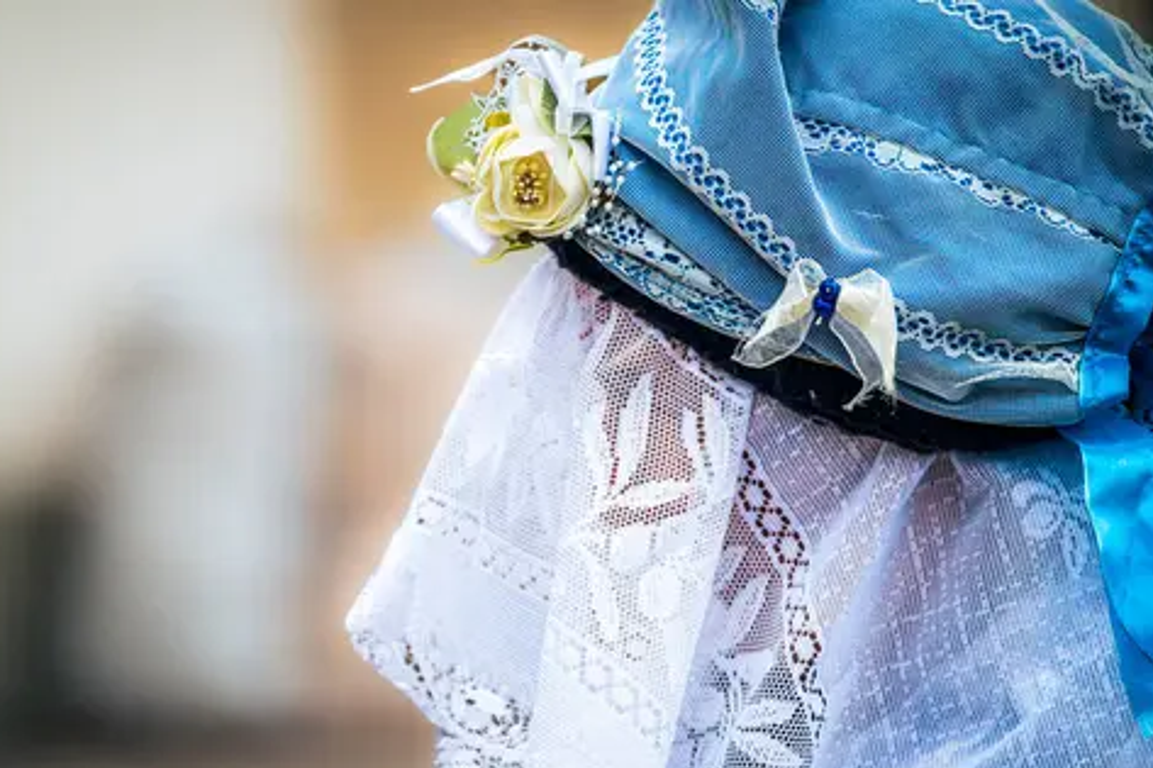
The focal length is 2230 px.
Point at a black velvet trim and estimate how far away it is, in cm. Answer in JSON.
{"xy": [805, 379], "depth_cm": 76.8}
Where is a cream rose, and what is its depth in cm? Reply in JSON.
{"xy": [532, 171], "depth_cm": 74.5}
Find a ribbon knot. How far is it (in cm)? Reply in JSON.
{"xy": [839, 315], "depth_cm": 72.4}
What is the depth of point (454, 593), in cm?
80.6
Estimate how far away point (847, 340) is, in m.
0.727
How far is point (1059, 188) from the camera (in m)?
0.743
